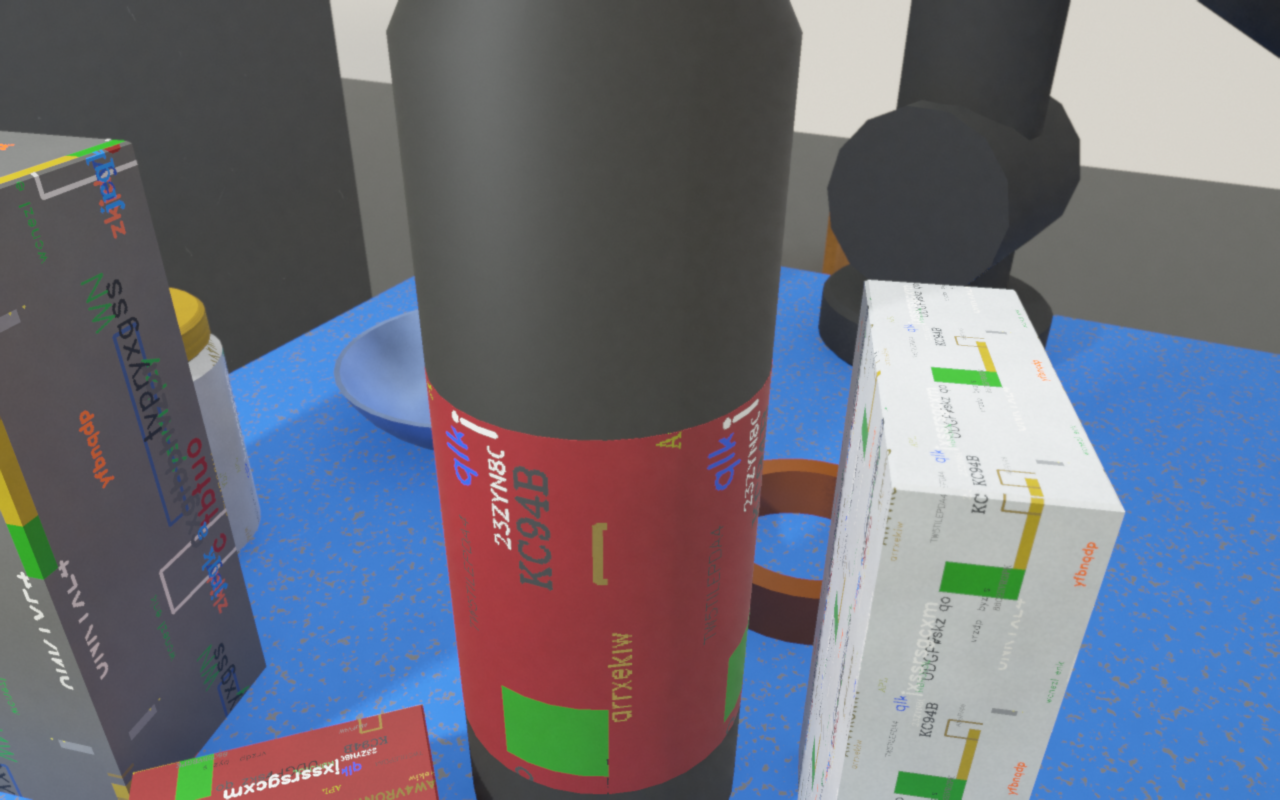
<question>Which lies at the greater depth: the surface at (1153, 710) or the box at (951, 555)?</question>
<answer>The surface at (1153, 710).</answer>
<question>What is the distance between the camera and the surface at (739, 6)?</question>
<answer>Roughly 0.169 meters.</answer>
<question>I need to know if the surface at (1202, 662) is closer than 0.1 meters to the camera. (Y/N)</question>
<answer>N.</answer>
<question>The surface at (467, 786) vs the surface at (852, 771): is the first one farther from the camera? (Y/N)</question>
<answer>Y.</answer>
